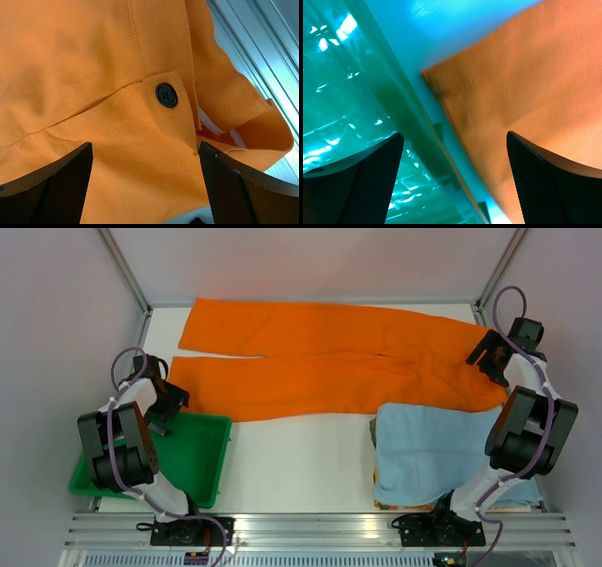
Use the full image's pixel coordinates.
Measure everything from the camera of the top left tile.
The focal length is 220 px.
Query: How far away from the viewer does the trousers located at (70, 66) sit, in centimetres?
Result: The trousers located at (70, 66) appears at a camera distance of 21.5 cm.
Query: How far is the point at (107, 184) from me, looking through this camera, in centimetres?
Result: The point at (107, 184) is at a depth of 23.6 cm.
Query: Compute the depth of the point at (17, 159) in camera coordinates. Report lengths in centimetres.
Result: The distance from the camera to the point at (17, 159) is 24.9 cm.
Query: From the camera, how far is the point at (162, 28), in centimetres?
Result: The point at (162, 28) lies at roughly 16.6 cm from the camera.
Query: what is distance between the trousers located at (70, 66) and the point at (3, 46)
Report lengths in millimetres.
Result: The actual distance between the trousers located at (70, 66) and the point at (3, 46) is close to 94 mm.
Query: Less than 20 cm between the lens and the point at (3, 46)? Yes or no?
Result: no
